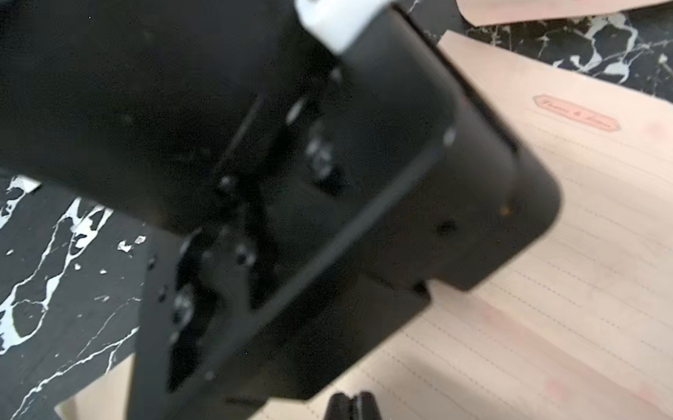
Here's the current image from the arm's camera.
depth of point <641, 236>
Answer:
137 mm
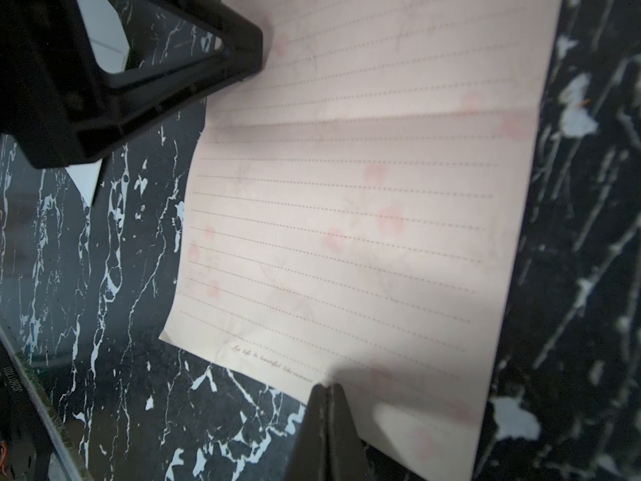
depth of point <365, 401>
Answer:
91 mm
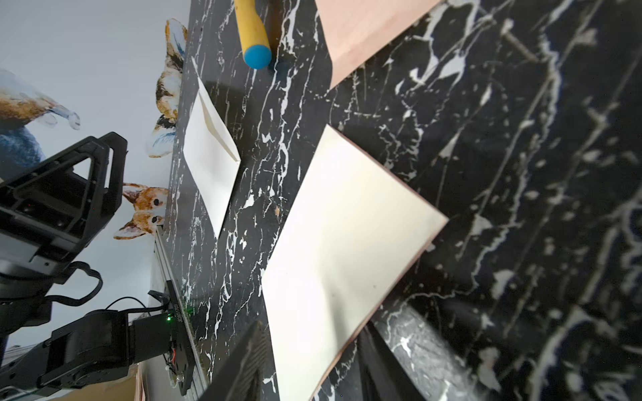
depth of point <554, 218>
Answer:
74 mm
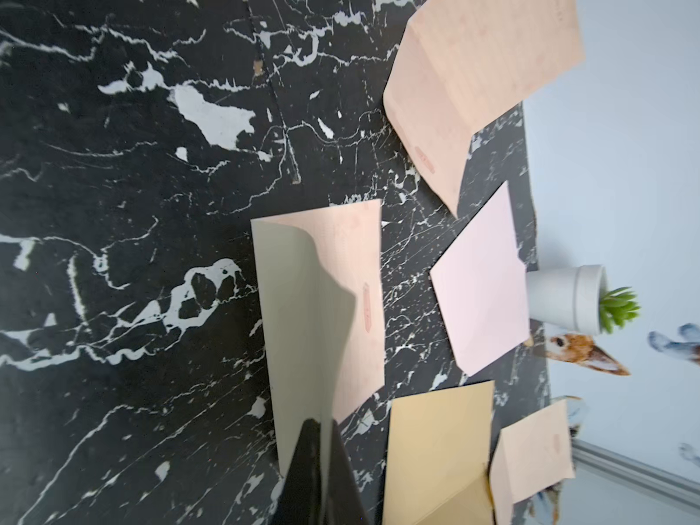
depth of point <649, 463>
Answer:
578 mm
